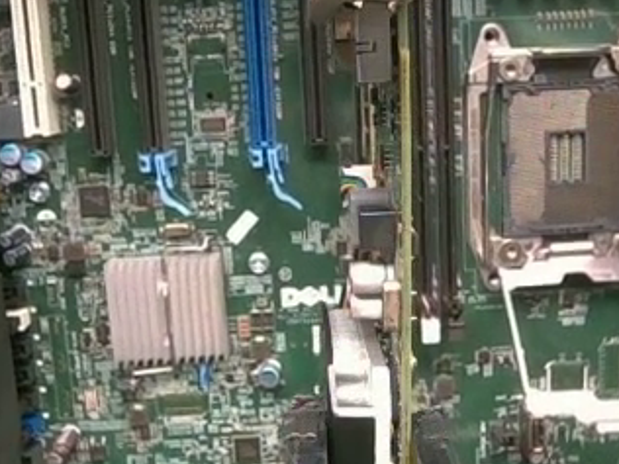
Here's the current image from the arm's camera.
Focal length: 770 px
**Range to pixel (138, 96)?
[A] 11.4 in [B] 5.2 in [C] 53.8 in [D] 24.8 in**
[A] 11.4 in

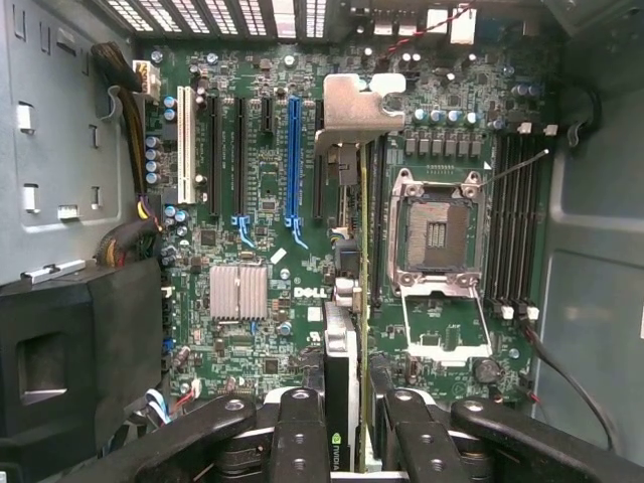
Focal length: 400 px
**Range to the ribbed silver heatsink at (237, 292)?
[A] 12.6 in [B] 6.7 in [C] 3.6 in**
[A] 12.6 in

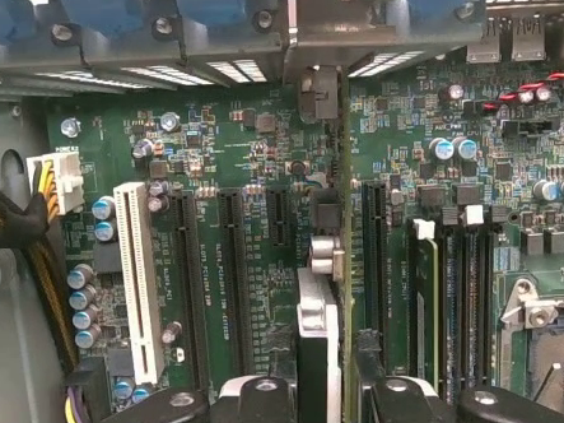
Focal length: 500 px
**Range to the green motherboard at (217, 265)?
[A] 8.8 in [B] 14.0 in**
[A] 8.8 in

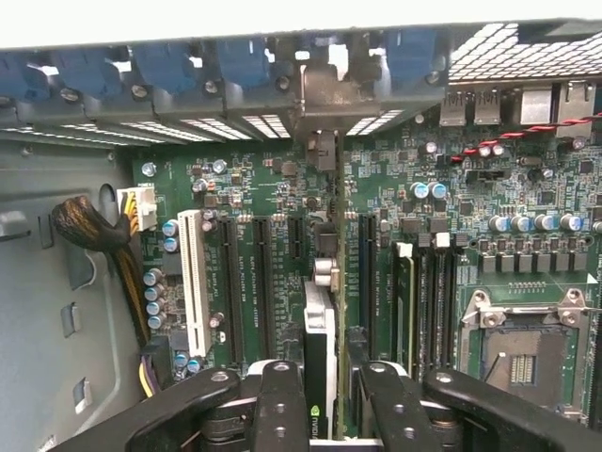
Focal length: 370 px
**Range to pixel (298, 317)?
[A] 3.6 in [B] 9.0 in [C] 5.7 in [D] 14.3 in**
[B] 9.0 in

